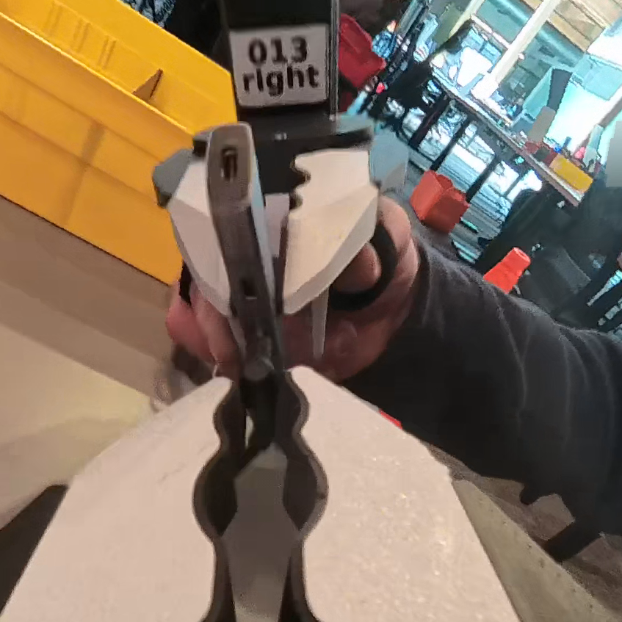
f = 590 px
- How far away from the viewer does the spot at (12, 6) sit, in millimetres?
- Its depth is about 518 millimetres.
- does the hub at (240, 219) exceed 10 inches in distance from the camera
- no
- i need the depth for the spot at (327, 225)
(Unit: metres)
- The camera is 0.169 metres from the spot at (327, 225).
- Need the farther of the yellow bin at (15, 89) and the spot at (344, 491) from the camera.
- The yellow bin at (15, 89), I'd say.
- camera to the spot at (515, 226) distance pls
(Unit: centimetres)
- 428.6 centimetres, roughly.
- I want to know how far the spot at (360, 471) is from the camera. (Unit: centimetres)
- Maybe 9.3 centimetres.
